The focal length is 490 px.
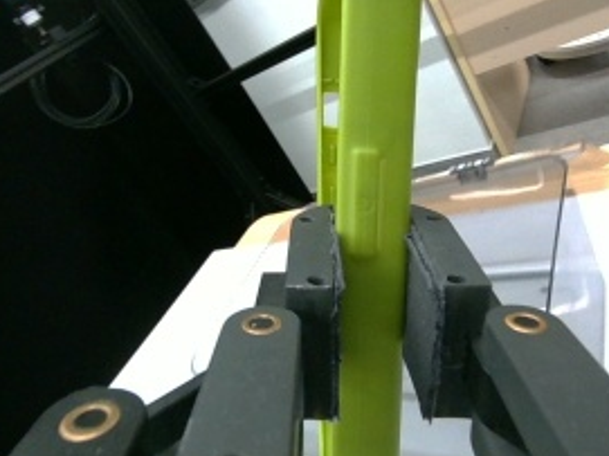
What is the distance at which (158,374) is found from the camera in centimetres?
54.4

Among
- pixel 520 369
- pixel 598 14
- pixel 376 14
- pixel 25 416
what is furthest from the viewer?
pixel 25 416

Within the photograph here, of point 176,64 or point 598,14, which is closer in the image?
point 598,14

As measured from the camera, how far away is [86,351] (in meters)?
1.398

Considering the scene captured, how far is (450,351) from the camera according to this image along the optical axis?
78 millimetres

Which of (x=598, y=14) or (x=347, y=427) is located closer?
(x=347, y=427)

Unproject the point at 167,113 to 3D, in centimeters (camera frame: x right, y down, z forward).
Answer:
(-45.9, -38.7, 165.4)

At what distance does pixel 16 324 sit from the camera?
1.270 metres

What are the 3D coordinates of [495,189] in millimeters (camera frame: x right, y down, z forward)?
(129, -26, 324)

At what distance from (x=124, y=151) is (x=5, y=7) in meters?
0.477

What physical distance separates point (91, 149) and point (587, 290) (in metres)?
1.454

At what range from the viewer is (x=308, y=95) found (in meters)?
1.671

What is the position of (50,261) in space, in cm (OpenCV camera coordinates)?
(-68.3, 9.0, 134.6)

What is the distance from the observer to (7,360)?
1.250 metres

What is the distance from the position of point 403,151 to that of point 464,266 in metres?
0.023

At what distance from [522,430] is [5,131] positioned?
1.491 m

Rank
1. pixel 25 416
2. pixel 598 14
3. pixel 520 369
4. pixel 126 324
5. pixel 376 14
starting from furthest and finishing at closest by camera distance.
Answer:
pixel 126 324 > pixel 25 416 > pixel 598 14 > pixel 376 14 > pixel 520 369

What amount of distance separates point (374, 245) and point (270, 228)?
24.73 inches

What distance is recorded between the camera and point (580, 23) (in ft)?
3.912

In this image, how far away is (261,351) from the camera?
0.065 m

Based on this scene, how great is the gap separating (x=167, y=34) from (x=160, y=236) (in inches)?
25.02

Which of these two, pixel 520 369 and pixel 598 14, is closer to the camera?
pixel 520 369

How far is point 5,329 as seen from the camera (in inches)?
49.16
